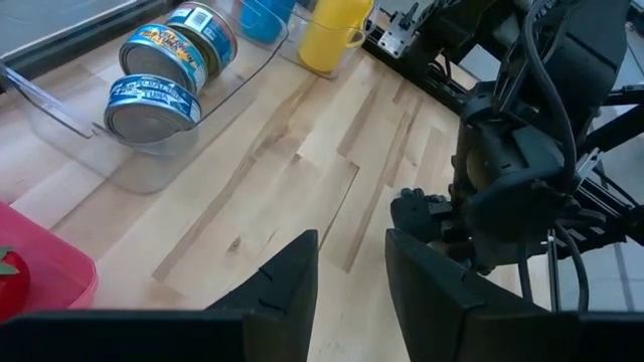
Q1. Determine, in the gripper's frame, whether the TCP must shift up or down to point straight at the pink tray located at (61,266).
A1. Down

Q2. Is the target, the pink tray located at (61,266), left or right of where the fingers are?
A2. Left

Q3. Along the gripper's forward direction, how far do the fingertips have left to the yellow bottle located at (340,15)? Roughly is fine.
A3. Around 42 centimetres

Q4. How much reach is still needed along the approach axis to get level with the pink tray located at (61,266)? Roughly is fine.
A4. Around 11 centimetres

